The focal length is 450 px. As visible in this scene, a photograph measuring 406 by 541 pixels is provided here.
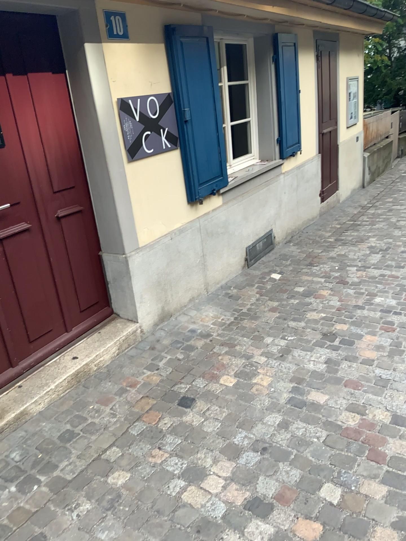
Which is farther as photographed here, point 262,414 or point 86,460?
point 262,414

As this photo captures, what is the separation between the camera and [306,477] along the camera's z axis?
6.32 feet

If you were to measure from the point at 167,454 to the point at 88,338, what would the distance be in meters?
1.13

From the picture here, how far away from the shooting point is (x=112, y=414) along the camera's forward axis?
2.44 m

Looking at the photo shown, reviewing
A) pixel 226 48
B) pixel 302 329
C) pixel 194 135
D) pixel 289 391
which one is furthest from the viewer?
pixel 226 48

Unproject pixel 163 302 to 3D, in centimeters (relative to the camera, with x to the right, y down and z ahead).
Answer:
(-30, 29, 345)

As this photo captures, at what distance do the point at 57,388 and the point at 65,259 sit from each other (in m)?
0.80

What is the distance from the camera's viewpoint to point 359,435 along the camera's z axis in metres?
2.15

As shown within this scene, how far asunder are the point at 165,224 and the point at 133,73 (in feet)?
3.47

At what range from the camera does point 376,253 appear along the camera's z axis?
4879 millimetres

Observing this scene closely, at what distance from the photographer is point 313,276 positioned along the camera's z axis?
14.2 feet

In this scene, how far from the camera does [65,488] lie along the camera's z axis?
1963 millimetres

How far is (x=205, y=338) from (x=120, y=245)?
2.93 ft

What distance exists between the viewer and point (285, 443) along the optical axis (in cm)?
213

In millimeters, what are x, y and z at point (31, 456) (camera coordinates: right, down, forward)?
(-811, 914, 2148)

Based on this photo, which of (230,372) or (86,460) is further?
(230,372)

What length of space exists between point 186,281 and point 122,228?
0.89 meters

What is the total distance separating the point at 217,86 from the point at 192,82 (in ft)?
1.73

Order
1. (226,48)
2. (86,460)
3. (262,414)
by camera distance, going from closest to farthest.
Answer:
(86,460), (262,414), (226,48)

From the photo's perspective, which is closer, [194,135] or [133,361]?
[133,361]

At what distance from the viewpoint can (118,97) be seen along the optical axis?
9.36 feet

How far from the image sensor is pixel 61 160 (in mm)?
2758

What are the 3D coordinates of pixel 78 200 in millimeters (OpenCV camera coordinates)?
(-801, -413, 2918)
